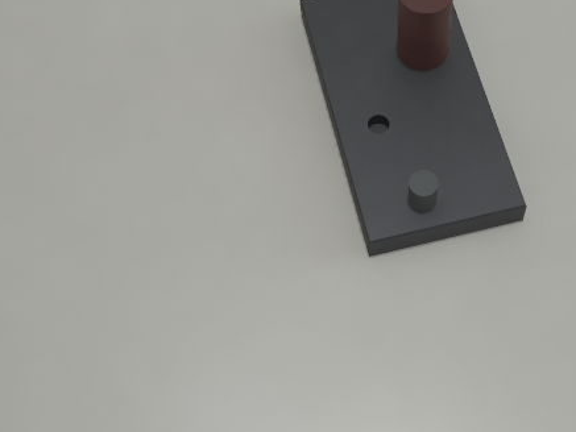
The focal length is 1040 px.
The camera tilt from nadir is 27 deg.
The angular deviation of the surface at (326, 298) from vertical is 90 deg.
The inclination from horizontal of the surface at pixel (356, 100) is 0 deg.
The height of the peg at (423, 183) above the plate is 1 cm.
